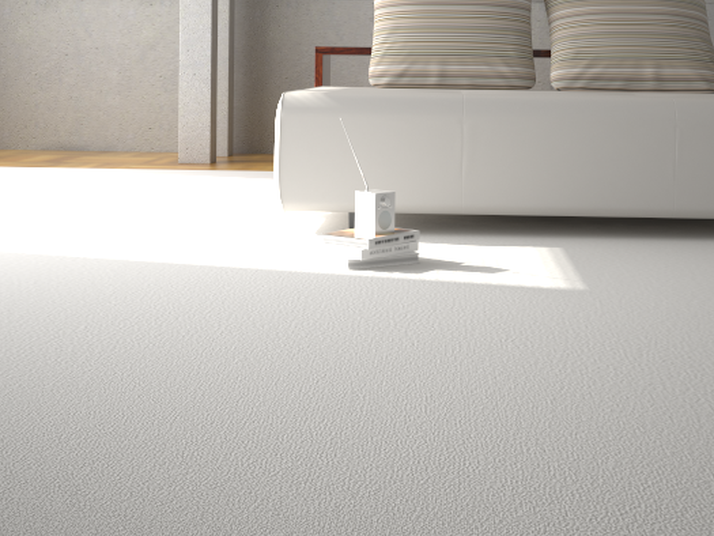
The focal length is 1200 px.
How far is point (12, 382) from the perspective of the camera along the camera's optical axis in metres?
2.42

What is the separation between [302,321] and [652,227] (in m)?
2.19

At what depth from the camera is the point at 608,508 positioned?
1754 mm

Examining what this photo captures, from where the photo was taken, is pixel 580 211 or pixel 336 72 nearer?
pixel 580 211

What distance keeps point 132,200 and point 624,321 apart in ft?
9.99

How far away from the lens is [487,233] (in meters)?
4.53

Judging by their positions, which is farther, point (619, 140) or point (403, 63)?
point (403, 63)

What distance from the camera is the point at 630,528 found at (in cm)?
168

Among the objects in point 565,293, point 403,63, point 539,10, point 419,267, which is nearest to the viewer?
point 565,293

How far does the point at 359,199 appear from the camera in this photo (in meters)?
3.80

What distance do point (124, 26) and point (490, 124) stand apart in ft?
15.4

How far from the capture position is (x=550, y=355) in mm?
2642

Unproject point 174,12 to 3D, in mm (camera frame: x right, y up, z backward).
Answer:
(-1278, 1777, -8319)

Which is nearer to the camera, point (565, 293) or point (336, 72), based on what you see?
point (565, 293)

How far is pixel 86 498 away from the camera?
5.90ft

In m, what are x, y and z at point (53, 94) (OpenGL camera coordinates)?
(-2.13, 1.22, -8.47)

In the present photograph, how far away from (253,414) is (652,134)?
2540 mm

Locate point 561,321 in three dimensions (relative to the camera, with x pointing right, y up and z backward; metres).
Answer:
(0.50, -0.13, -2.99)

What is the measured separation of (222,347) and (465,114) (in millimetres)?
1909

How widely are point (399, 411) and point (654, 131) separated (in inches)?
95.1

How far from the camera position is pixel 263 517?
172 centimetres

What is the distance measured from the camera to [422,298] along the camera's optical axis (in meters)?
3.27

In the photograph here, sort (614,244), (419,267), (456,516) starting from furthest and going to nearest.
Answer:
1. (614,244)
2. (419,267)
3. (456,516)
